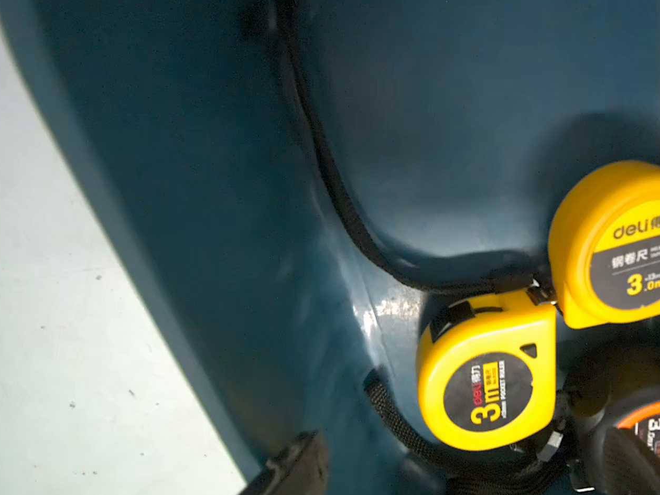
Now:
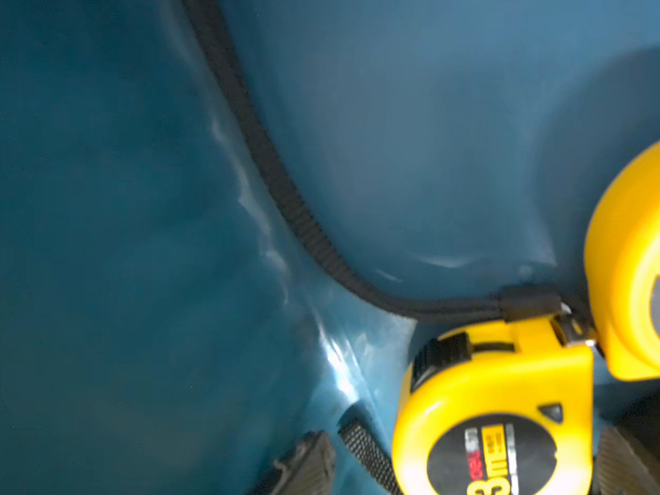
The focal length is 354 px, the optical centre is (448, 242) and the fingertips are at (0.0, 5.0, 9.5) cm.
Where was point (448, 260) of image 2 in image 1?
[454, 253]
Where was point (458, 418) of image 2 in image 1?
[467, 358]
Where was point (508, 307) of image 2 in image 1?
[497, 283]
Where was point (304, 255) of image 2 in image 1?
[351, 248]
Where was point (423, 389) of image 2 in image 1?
[442, 338]
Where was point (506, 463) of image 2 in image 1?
[498, 391]
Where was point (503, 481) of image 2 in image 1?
[496, 405]
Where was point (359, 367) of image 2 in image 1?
[381, 337]
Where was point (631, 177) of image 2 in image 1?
[575, 194]
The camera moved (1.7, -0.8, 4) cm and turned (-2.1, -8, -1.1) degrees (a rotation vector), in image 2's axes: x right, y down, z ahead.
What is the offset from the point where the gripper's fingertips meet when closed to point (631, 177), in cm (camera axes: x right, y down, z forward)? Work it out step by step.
In image 1: (575, 194)
Lens distortion: small, but non-square pixels can throw off triangulation
Depth by eye ≈ 8.3 cm
Right of the camera = (x − centre x) × depth ÷ focal length = (631 − 448) × 8.3 ÷ 354 = 4.3 cm
Down from the camera = (y − centre y) × depth ÷ focal length = (177 − 242) × 8.3 ÷ 354 = -1.5 cm
From the fingertips = (right, down, depth) − fingertips = (4.3, -1.5, 8.3) − (0.0, 5.0, 9.5) = (4.3, -6.5, -1.2) cm
Would closing now pinch that exact spot? no
